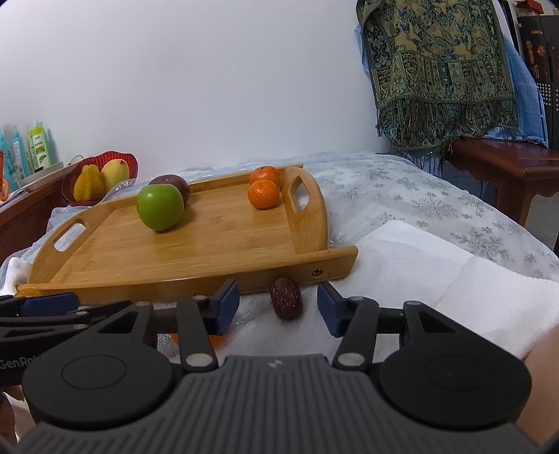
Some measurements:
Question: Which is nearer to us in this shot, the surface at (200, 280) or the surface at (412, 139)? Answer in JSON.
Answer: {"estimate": "surface at (200, 280)"}

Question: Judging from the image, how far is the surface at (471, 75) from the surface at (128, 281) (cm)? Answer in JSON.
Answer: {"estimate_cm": 93.5}

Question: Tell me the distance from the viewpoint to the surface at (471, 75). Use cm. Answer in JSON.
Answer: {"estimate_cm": 52.8}

